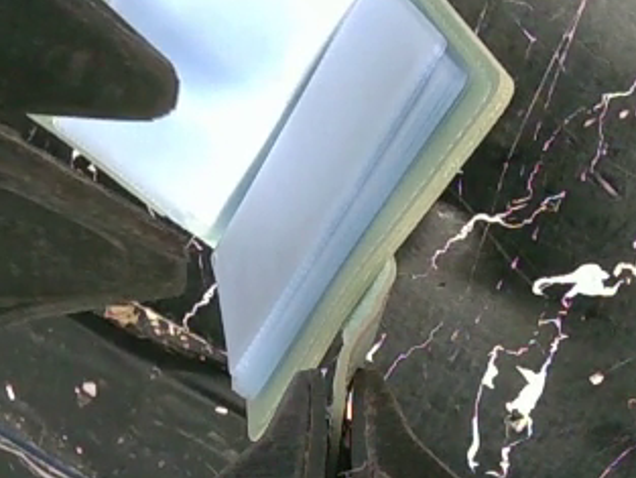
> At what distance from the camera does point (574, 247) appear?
The distance from the camera to point (574, 247) is 8.6 in.
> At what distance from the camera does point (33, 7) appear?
The distance from the camera to point (33, 7) is 6.4 in.
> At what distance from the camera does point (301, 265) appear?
The distance from the camera to point (301, 265) is 7.0 in.
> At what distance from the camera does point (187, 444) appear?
The distance from the camera to point (187, 444) is 11.2 in.
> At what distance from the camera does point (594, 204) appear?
The distance from the camera to point (594, 204) is 8.4 in.
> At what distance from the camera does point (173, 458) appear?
The distance from the camera to point (173, 458) is 11.4 in.
